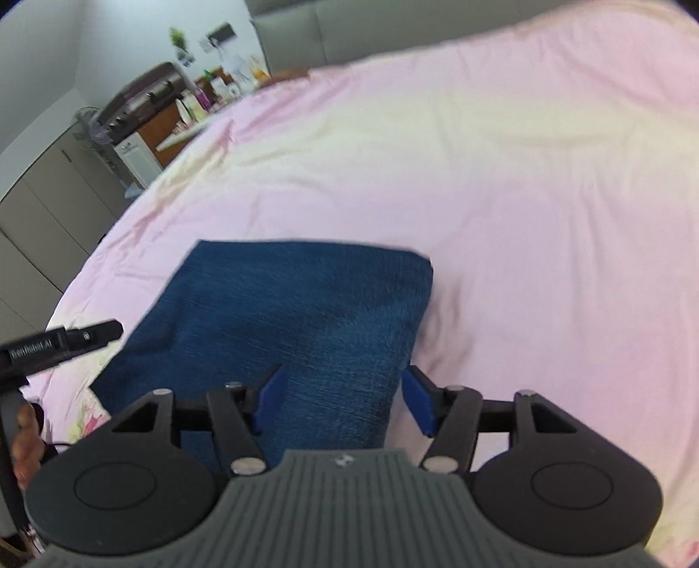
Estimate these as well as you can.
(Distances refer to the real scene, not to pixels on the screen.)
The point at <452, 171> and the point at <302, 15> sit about 94.9 cm from each other.
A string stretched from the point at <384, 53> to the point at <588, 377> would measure 94.4 cm.
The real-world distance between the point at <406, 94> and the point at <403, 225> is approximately 31.2 cm.
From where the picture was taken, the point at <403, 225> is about 30.0 cm away.
